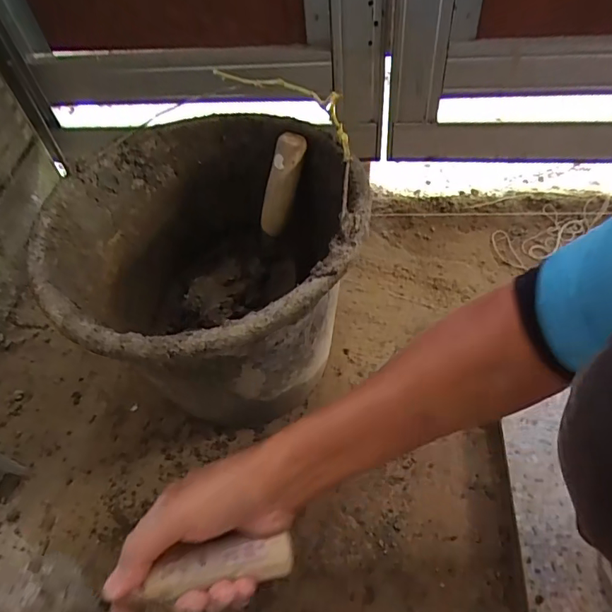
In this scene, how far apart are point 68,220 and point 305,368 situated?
0.294 metres

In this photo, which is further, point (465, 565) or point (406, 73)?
point (406, 73)

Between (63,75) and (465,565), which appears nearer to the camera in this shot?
(465,565)

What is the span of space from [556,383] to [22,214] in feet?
2.562

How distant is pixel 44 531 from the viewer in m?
0.543

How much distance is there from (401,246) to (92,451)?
20.64 inches

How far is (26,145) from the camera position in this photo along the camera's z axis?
30.81 inches

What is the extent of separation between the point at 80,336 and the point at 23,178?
1.712 feet

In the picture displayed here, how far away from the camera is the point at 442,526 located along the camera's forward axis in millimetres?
514

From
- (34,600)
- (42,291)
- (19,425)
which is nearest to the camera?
(34,600)

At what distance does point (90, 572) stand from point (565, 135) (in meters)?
0.869

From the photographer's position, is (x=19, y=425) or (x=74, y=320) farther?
(x=19, y=425)

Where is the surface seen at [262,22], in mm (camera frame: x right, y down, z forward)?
(-70, -455, 783)

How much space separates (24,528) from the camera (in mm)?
547

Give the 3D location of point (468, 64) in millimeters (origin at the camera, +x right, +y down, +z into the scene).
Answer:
(230, -343, 691)

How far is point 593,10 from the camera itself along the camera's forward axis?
0.648 metres

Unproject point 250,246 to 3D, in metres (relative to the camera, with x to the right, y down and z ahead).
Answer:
(-0.078, -0.083, 0.680)

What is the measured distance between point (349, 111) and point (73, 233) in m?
0.465

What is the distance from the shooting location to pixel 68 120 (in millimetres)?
854

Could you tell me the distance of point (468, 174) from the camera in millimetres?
846

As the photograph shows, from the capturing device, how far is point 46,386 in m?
0.665

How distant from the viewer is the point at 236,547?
35.9 cm

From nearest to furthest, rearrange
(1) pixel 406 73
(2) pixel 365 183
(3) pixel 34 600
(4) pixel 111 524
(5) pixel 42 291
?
(3) pixel 34 600 → (5) pixel 42 291 → (2) pixel 365 183 → (4) pixel 111 524 → (1) pixel 406 73
